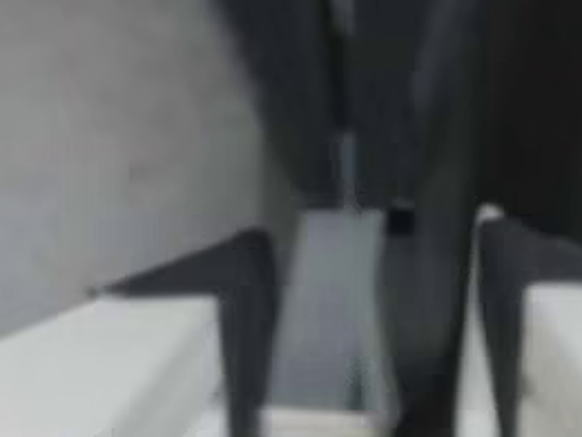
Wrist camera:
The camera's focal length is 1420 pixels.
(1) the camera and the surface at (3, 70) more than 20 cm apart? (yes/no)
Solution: yes
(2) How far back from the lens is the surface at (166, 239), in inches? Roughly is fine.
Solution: 16 in
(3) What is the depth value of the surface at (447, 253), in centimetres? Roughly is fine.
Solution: 34 cm
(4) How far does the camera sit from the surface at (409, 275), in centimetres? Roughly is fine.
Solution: 35 cm
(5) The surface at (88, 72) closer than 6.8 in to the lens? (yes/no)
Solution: no
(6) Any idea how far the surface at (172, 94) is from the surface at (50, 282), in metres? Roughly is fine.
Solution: 0.06 m
